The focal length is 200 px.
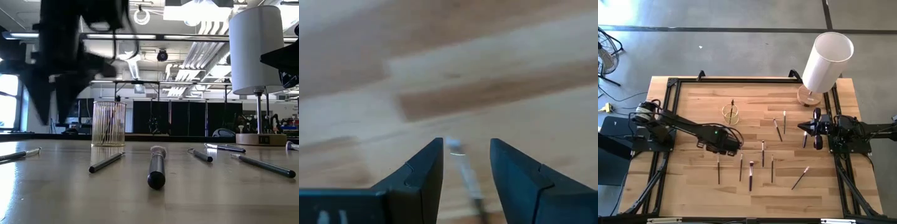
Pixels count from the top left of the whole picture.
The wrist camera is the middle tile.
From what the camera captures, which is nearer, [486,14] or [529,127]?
[486,14]

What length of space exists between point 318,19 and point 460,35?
87 millimetres

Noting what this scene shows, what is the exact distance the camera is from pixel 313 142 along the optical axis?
0.154 m

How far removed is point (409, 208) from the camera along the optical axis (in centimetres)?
4.4

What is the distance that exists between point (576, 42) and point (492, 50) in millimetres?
50

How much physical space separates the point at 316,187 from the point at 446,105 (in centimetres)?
13.2

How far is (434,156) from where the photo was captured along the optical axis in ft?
0.263

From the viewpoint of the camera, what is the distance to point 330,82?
0.137 m

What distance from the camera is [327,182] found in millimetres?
167

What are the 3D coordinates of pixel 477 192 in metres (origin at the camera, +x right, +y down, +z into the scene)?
(0.024, 0.066, 0.162)

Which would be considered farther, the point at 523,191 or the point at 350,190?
the point at 523,191

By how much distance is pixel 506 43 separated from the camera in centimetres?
12.3

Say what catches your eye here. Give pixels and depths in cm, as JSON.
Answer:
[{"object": "pale-tipped brush", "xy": [463, 167], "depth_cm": 15.5}]

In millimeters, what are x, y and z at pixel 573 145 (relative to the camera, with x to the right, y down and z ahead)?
(91, 24, 144)

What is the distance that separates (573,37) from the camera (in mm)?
119

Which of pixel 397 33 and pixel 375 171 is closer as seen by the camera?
pixel 397 33

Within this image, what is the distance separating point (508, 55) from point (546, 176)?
3.25 inches

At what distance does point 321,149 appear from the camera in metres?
0.156
